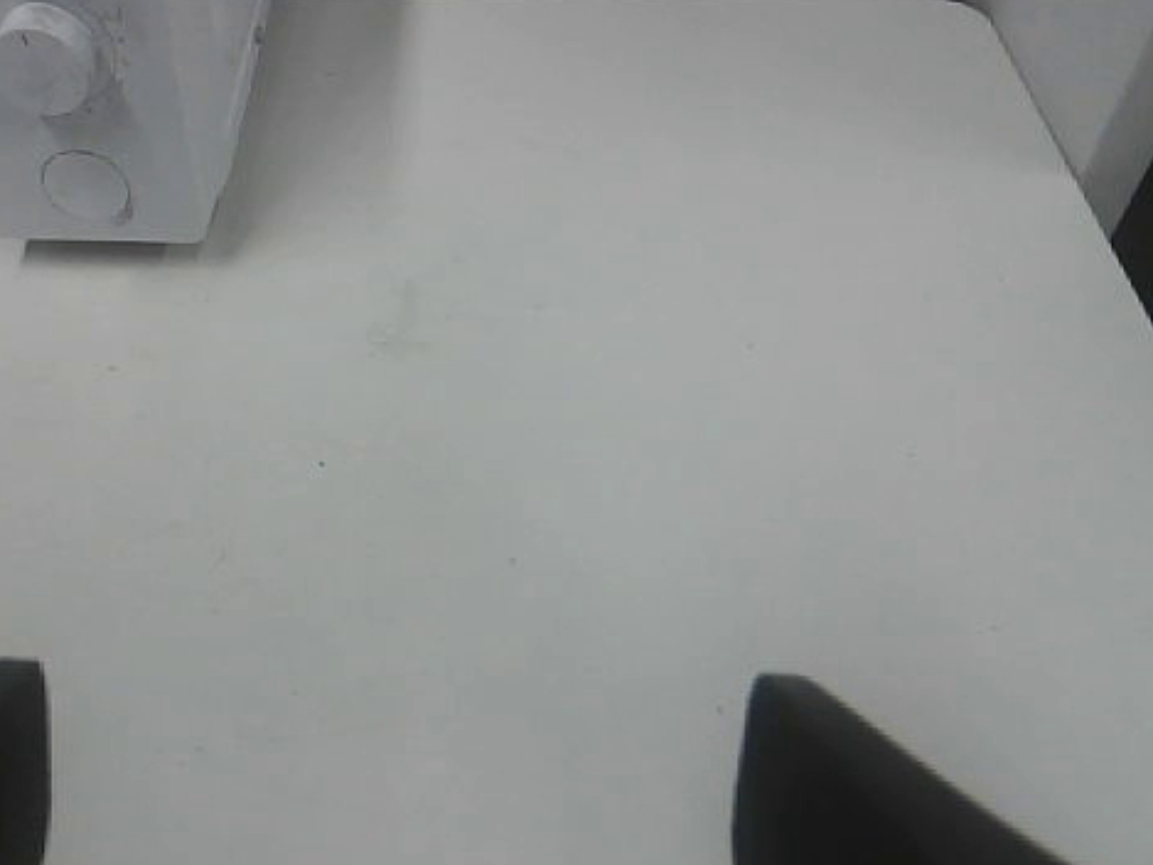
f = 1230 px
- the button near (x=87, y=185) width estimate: 1.4 inches
